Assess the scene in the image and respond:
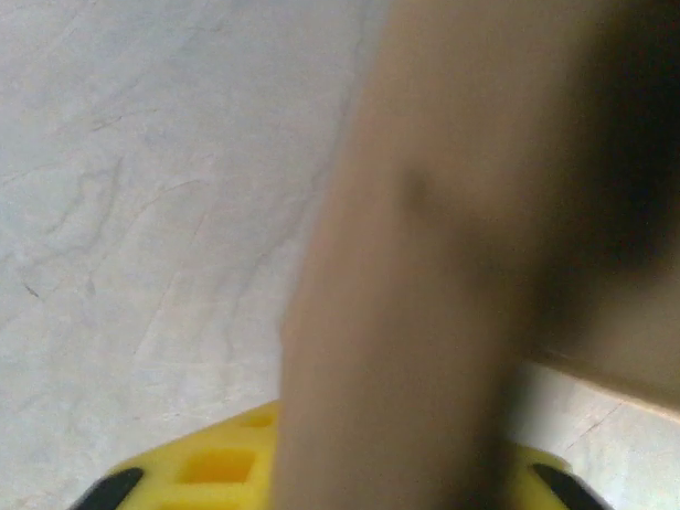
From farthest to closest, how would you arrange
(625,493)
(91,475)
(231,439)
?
(91,475) > (625,493) > (231,439)

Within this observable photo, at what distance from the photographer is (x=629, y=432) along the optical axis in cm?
24.3

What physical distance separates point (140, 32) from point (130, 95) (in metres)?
0.043

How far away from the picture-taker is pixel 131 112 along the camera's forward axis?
0.279 metres

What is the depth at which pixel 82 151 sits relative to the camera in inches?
11.07

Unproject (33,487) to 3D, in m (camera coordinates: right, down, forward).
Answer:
(-0.198, 0.150, 0.272)

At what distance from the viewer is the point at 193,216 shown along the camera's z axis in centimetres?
27.2

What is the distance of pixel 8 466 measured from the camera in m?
0.275

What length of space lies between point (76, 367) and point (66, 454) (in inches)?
2.21

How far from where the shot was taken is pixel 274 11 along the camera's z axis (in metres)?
0.274

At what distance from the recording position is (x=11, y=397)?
0.908 ft

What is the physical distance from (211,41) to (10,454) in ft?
0.978

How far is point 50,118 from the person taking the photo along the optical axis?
28.5cm

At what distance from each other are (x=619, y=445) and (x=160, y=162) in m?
0.321

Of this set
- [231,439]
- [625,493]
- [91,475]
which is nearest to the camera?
[231,439]

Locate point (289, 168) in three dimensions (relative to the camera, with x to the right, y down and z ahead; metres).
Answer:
(-0.031, -0.053, 0.268)

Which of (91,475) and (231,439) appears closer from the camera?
(231,439)

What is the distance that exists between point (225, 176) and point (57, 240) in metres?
0.121

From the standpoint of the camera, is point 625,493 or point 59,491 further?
point 59,491

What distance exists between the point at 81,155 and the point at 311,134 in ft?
0.506

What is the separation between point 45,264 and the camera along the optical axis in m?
0.279

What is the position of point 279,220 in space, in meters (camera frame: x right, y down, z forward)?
(-0.037, -0.021, 0.267)

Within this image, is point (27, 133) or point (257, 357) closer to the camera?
point (257, 357)
